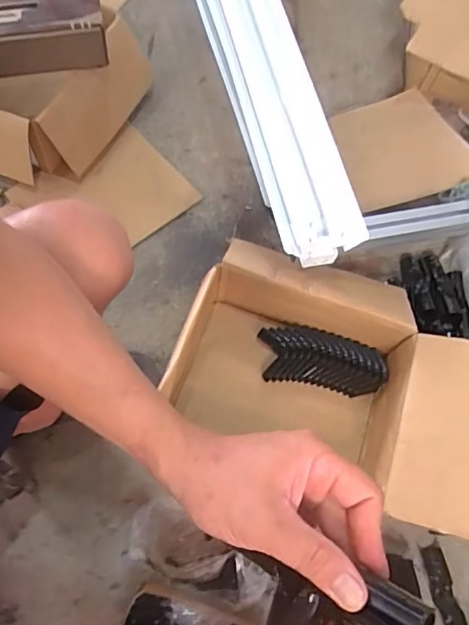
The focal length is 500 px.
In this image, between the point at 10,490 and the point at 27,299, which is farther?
the point at 10,490

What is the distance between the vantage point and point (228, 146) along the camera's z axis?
3.363 feet

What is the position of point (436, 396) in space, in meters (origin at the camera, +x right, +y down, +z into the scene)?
(0.274, 0.117, 0.722)

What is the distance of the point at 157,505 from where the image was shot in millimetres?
732

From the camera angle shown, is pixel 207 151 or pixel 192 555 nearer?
pixel 192 555

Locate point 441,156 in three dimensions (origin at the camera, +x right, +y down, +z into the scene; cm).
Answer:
(35.4, -27.1, 92.3)

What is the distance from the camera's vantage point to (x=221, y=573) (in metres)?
0.705

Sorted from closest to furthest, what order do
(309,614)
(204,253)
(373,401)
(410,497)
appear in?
(309,614), (410,497), (373,401), (204,253)

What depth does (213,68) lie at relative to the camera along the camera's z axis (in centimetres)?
111.3

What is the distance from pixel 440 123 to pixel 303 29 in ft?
1.444

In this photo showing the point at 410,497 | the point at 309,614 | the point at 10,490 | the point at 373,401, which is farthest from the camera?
the point at 373,401

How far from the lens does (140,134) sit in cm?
105.1

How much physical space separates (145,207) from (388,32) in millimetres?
728

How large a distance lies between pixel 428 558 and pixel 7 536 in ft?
2.057

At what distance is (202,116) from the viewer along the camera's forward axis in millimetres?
1079

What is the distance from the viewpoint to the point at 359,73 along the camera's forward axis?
1132 millimetres

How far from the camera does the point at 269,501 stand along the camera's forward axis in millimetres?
291

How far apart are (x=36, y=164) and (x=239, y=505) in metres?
0.889

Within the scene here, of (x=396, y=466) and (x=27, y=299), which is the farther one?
(x=396, y=466)

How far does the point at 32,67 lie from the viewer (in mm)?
890

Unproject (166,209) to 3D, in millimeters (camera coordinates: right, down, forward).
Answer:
(-137, -201, 964)

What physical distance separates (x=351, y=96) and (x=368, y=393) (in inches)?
25.82

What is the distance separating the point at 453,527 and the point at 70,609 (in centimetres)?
52.5
